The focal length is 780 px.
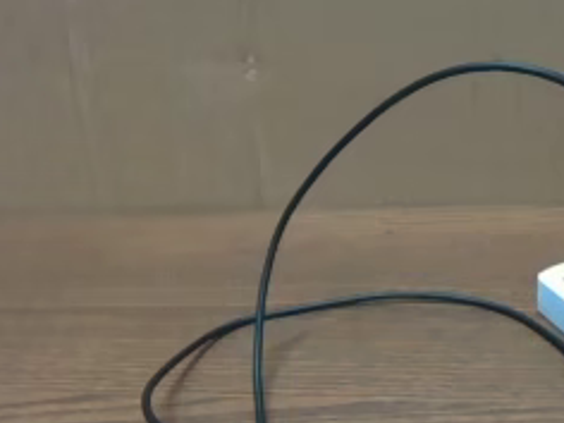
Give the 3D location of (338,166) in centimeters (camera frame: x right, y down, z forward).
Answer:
(4.8, -3.7, 63.5)

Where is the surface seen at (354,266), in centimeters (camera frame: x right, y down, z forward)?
(5.3, 3.9, 54.5)

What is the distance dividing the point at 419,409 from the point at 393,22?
30.8cm

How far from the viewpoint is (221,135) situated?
64.8 centimetres

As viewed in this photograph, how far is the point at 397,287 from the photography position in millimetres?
512

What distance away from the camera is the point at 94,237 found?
0.65 m

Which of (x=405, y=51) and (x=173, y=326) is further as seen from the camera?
(x=405, y=51)

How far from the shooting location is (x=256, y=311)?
0.46 meters

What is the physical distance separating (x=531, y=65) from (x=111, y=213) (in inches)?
14.55

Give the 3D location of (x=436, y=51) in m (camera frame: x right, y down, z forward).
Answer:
(0.118, -0.121, 0.581)

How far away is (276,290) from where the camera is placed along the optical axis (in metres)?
0.53

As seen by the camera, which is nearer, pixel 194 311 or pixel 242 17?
pixel 194 311

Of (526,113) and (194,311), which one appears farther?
(526,113)

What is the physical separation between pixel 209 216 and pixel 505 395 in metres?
0.33

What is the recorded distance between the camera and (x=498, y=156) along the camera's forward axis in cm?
60.0

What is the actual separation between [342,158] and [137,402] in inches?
11.00

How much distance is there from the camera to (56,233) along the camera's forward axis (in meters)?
0.66

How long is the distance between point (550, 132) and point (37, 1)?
16.34 inches

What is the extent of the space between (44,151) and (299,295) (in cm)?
29.6

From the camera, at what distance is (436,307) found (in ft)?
1.58

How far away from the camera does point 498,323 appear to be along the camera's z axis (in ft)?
1.50
